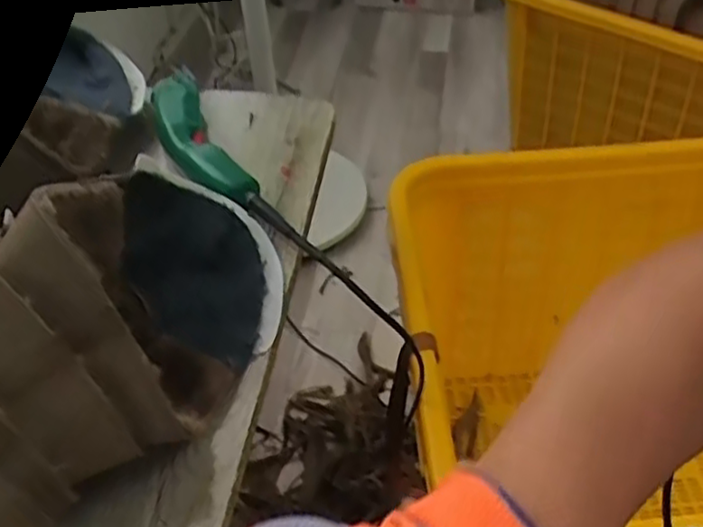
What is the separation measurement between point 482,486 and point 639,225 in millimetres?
894

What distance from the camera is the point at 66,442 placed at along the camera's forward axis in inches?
15.47

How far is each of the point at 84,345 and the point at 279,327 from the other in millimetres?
187

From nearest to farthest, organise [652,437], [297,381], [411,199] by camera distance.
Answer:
[652,437] < [411,199] < [297,381]

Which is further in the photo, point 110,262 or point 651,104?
point 651,104

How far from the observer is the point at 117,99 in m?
0.735

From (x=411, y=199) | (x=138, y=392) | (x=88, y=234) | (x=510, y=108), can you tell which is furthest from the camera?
(x=510, y=108)

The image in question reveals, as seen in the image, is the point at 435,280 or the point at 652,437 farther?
the point at 435,280

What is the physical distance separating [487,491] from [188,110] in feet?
1.868

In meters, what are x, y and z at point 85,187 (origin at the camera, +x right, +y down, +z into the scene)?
(-0.176, -0.050, 0.472)

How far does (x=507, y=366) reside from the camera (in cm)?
113.3

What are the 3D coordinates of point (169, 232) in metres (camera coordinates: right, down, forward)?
(-0.137, -0.023, 0.537)

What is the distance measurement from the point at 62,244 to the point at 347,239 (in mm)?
1133

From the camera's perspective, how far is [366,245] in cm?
151.9

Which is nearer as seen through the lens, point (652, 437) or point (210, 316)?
point (652, 437)

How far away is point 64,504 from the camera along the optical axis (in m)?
0.404

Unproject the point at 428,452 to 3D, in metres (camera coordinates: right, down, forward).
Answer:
(0.069, 0.170, 0.642)

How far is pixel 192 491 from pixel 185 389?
2.67 inches

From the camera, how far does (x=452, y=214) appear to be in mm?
923

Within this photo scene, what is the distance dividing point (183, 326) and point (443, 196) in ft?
1.539

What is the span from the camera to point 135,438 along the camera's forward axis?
426 mm

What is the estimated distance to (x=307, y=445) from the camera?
1077mm

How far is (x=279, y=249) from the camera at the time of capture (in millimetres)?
614
